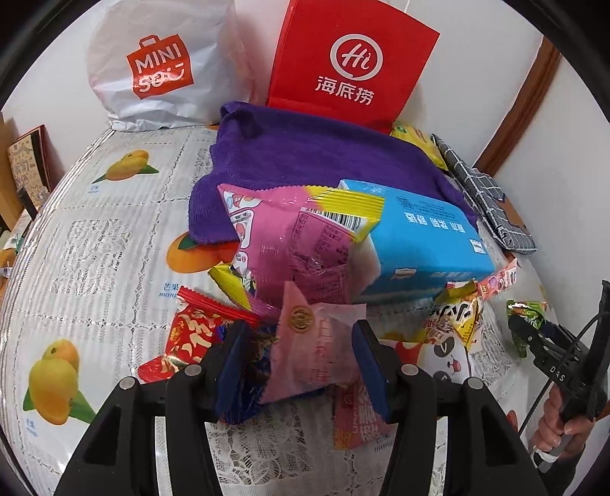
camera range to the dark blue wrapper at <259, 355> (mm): 101
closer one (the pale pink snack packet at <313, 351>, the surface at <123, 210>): pale pink snack packet at <313, 351>
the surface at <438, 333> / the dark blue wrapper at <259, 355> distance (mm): 95
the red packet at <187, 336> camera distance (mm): 106
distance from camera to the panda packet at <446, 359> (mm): 92
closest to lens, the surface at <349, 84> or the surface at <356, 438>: surface at <356, 438>
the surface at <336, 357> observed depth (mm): 99
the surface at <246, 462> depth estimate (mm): 90
